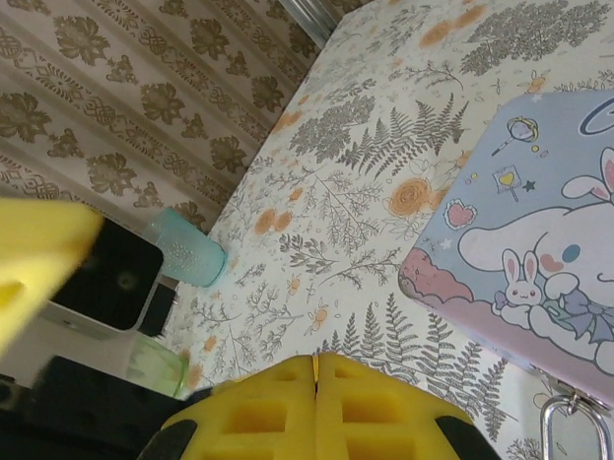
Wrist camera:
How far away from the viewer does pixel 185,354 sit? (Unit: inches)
18.3 in

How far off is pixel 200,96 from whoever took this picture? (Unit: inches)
25.9 in

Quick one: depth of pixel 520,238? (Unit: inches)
6.6 in

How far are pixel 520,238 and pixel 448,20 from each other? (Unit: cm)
38.2 cm

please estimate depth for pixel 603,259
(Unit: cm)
14.0 cm

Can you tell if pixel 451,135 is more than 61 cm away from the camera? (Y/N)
N

